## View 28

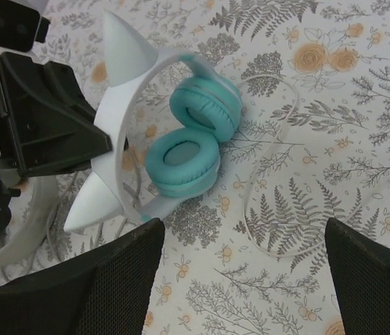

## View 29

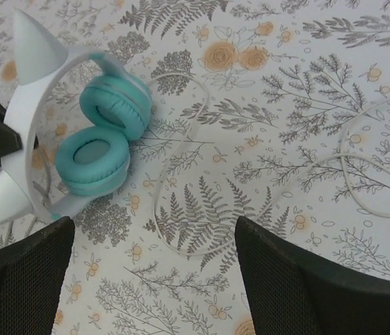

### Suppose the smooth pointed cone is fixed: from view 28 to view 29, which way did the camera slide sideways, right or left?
right

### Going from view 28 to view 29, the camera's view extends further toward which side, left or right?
right

